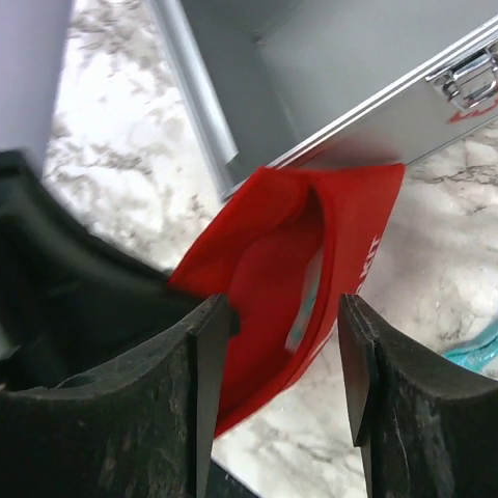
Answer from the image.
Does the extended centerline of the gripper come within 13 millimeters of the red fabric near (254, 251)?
no

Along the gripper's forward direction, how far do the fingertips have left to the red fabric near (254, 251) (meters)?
0.04

